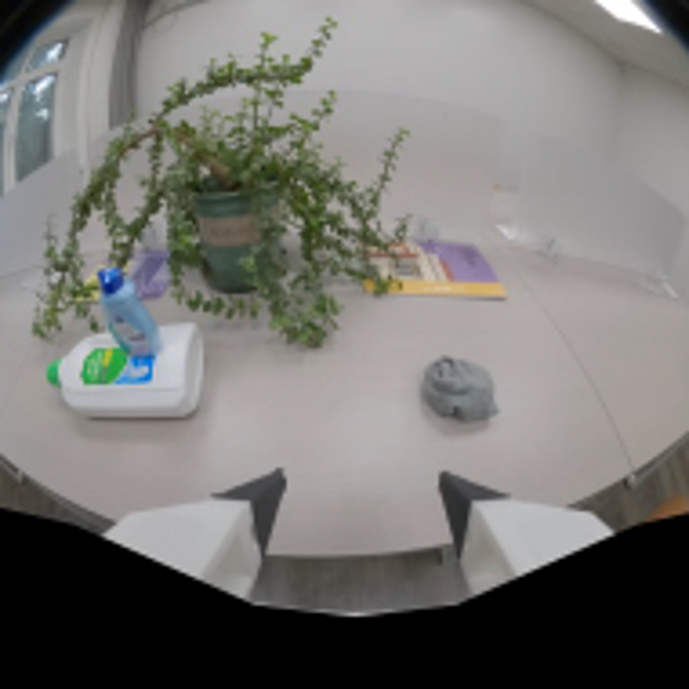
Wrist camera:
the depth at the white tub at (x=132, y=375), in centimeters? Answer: 28.8 centimeters
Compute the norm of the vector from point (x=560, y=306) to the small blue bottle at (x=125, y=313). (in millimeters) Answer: 683 millimeters
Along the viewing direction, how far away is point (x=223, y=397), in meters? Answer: 0.347 meters
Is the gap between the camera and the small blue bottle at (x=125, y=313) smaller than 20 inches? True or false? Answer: true
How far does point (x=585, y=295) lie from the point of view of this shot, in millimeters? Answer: 548 millimeters
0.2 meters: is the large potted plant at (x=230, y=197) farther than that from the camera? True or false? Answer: true
